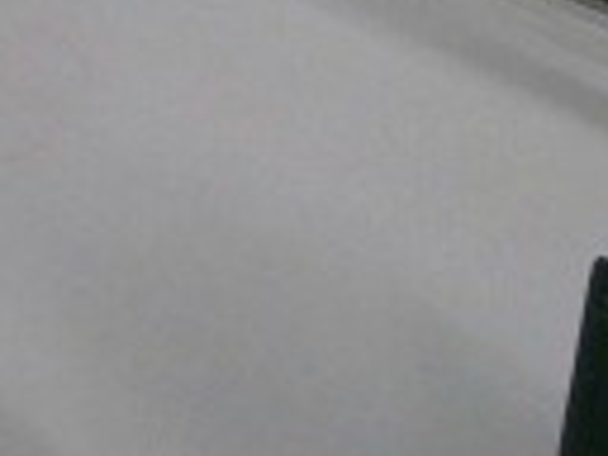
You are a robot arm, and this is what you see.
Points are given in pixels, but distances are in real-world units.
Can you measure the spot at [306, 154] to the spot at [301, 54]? Around 1.0 inches.
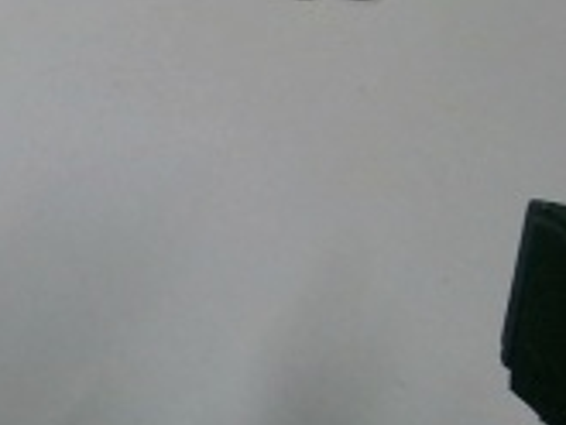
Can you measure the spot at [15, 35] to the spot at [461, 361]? Around 5.5 inches.
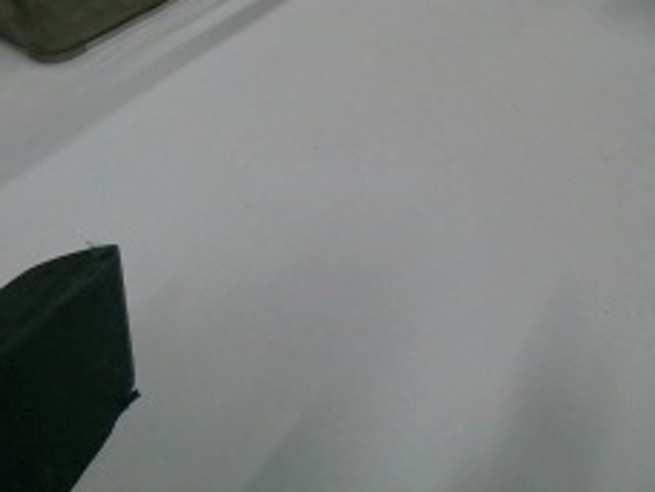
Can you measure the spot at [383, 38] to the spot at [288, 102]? Around 2.1 inches.
